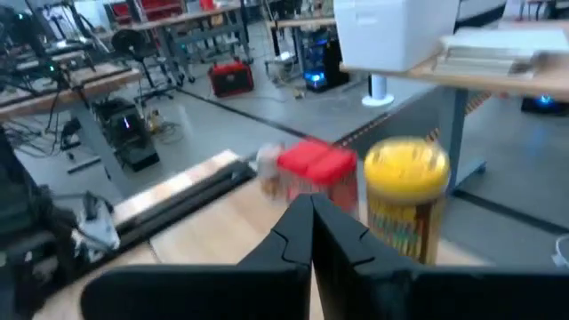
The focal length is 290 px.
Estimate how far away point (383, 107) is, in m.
2.495
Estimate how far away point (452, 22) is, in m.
0.999
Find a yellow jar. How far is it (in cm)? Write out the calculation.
Location: (405, 164)
Edge pixels: (367, 191), (443, 204)
Apparent span = √((443 − 367)² + (204 − 191)²) = 77 px
Actual span ≈ 4.3 cm
Distance from the camera = focal length × actual span ÷ apparent span = 290 × 4.3 ÷ 77 = 16.2 cm
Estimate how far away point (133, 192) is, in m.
2.072
